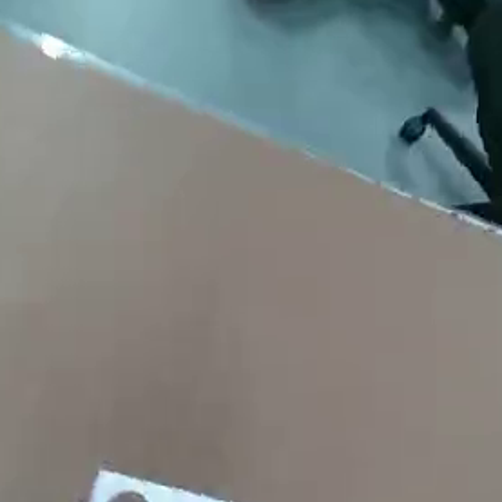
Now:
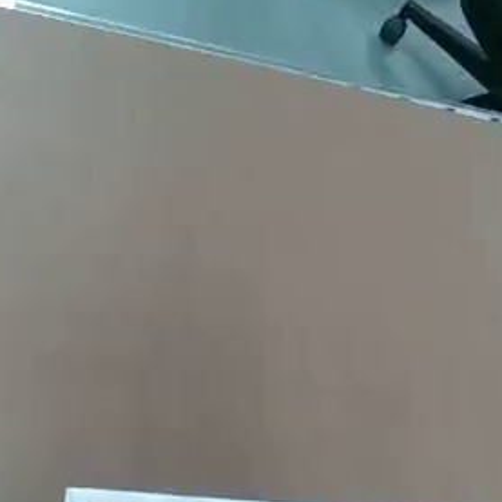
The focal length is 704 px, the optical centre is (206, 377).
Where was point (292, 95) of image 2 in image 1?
[321, 182]
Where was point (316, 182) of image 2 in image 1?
[331, 258]
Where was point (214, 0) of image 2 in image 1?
[253, 78]
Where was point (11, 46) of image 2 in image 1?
[90, 103]
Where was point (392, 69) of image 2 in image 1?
[407, 167]
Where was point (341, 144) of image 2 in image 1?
[356, 230]
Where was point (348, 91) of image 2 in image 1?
[369, 186]
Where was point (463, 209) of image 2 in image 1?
[452, 302]
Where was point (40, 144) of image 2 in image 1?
[103, 188]
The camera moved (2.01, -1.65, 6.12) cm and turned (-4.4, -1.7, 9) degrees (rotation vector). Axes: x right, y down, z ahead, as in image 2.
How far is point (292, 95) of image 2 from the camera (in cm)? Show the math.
Same point in image 1: (321, 182)
Lens distortion: small
With the camera's turn undone = (321, 182) rotated by (4.4, 1.7, -9) degrees = (308, 104)
Disparity in x = 308 - 292 = 16 px
Pixels from centre = 308 - 206 = 102 px
Depth = (focal length · move right - pixels from centre · move ahead) / disparity = (704 · 2.01 - 102 · 6.12) / 16 = (1415.04 - 624.24) / 16 = 790.8 / 16 = 49.4 cm
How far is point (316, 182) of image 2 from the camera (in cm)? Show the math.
Same point in image 1: (331, 258)
Lens distortion: small
With the camera's turn undone = (331, 258) rotated by (4.4, 1.7, -9) degrees = (330, 181)
Disparity in x = 330 - 316 = 14 px
Pixels from centre = 330 - 206 = 124 px
Depth = (focal length · move right - pixels from centre · move ahead) / disparity = (704 · 2.01 - 124 · 6.12) / 14 = (1415.04 - 758.88) / 14 = 656.16 / 14 = 46.9 cm
